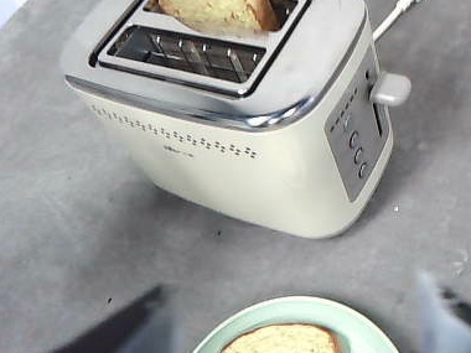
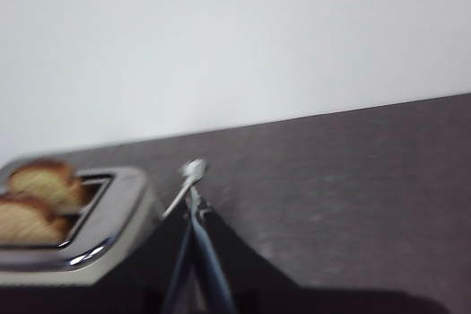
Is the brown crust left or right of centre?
left

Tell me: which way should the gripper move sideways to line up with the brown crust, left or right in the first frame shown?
right

